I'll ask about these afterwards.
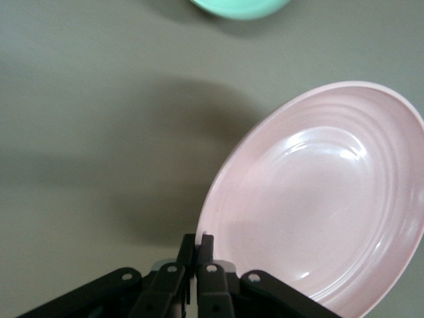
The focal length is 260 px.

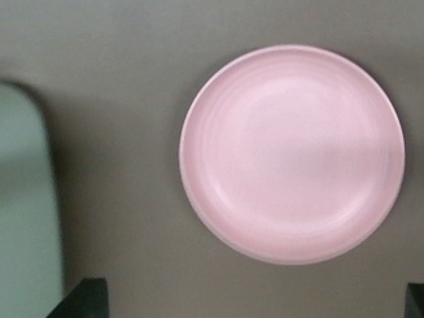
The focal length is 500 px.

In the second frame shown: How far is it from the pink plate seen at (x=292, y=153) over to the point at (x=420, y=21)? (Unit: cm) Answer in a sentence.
The point at (x=420, y=21) lies at a distance from the pink plate seen at (x=292, y=153) of about 16.2 cm.

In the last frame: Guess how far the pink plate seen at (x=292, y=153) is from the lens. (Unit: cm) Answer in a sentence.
The range from the camera to the pink plate seen at (x=292, y=153) is 45.1 cm.

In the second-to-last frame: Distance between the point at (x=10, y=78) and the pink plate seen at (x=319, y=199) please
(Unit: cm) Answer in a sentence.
A string stretched from the point at (x=10, y=78) to the pink plate seen at (x=319, y=199) would measure 29.0 cm.

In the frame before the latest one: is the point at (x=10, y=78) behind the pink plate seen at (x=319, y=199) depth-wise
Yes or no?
yes

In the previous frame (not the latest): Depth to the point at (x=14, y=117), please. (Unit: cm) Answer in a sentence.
The point at (x=14, y=117) lies at roughly 24.4 cm from the camera.

